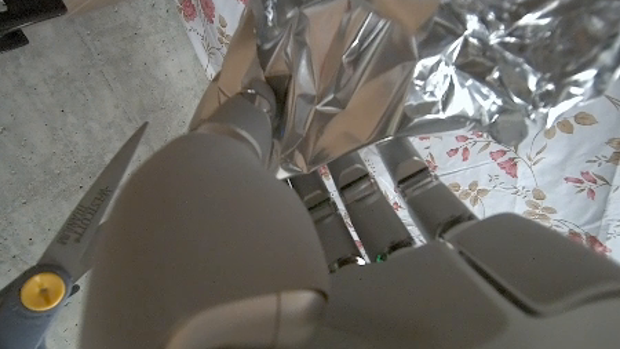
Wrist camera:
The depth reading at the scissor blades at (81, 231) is 6.2 inches.
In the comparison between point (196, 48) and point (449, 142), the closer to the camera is point (449, 142).
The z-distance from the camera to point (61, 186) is 27.6 inches.
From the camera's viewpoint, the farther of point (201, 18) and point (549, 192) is point (201, 18).
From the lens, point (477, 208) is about 23.7 inches away.
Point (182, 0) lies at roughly 29.8 inches from the camera.
